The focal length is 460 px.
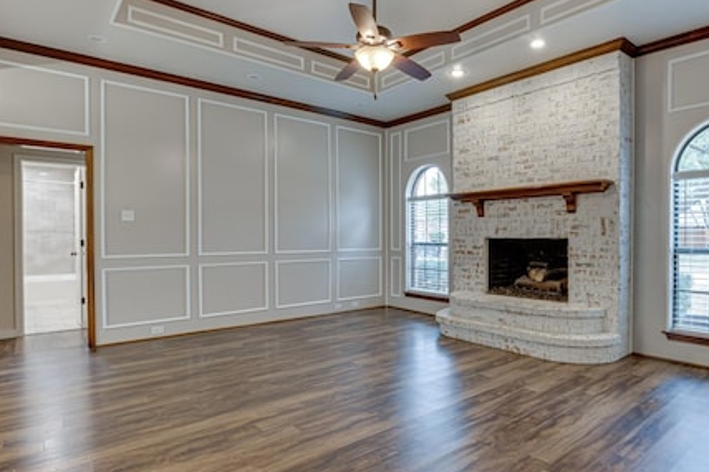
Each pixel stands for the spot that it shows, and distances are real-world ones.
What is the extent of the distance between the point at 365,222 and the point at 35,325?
4.85m

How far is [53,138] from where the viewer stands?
5262 mm

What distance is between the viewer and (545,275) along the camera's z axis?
5.39 m

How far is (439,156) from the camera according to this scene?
6.91 m

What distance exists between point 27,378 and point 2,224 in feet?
8.62

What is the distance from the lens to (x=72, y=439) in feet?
10.0

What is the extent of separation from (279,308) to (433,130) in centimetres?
352

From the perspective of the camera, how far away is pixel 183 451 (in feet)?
9.31

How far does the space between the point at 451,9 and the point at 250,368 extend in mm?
4075

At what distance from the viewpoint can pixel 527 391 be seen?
11.8 feet

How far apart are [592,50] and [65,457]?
5.45m

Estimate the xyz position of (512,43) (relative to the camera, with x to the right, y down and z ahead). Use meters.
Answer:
(1.61, -1.93, 4.52)

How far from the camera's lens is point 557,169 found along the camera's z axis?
4.89 meters

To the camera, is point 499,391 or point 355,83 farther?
point 355,83

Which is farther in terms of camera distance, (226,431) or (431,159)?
(431,159)

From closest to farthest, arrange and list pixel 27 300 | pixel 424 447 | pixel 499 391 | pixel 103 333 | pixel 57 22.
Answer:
pixel 424 447
pixel 499 391
pixel 57 22
pixel 103 333
pixel 27 300

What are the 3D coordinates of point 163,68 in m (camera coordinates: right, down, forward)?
(-2.19, -1.95, 5.67)

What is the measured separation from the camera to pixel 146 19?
467 cm

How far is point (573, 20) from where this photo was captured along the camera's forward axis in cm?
399

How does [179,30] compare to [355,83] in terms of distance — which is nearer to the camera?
[179,30]

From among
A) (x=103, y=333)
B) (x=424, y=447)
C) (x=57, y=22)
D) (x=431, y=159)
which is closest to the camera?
(x=424, y=447)

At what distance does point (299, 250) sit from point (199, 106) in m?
2.34

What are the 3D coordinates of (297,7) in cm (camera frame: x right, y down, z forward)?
(-55, -232, 480)
